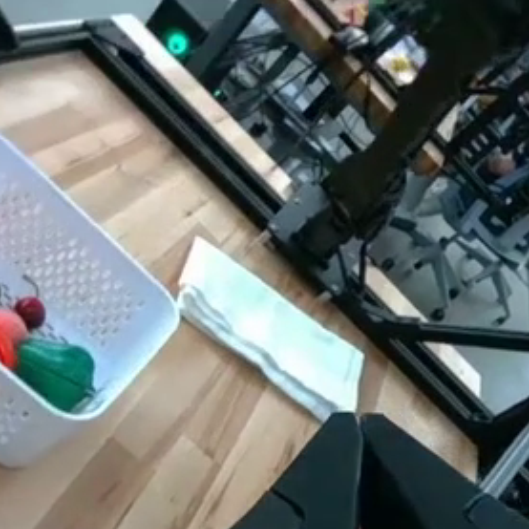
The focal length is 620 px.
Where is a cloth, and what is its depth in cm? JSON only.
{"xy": [310, 361], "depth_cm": 66.9}
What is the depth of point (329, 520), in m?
0.07
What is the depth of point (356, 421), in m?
0.10
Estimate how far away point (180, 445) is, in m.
0.49
